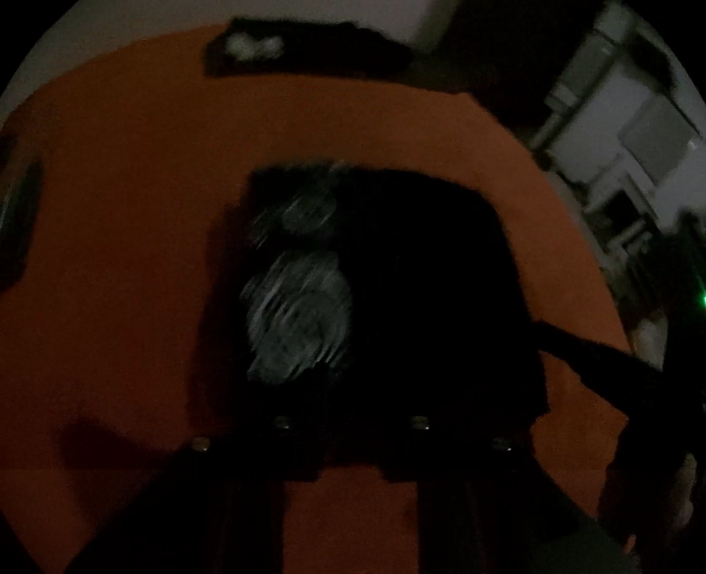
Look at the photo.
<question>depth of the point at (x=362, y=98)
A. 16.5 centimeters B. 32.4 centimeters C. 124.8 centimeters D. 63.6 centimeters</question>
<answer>B.</answer>
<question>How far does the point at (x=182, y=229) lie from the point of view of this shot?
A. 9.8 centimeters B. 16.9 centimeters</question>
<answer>B.</answer>
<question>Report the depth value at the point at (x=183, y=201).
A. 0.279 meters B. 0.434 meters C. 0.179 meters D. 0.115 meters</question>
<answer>C.</answer>
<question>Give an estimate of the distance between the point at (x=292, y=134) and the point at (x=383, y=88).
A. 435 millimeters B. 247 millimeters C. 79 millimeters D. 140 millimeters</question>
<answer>B.</answer>
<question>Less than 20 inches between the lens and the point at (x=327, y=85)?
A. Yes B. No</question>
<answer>A.</answer>
